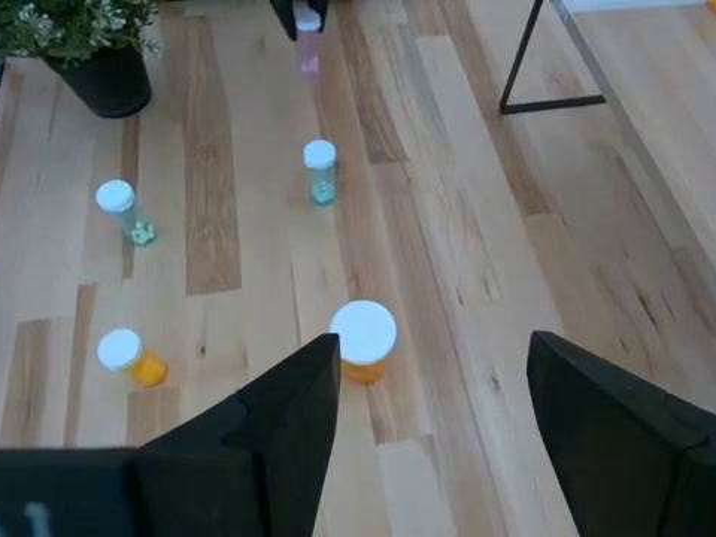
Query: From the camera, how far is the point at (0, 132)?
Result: approximately 49.9 cm
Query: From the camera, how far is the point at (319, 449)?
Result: approximately 8.7 cm
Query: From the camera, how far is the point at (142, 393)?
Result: approximately 37.6 cm
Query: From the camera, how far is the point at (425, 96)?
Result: approximately 52.8 cm
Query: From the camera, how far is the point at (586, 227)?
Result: approximately 44.7 cm
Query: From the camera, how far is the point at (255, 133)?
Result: approximately 50.0 cm
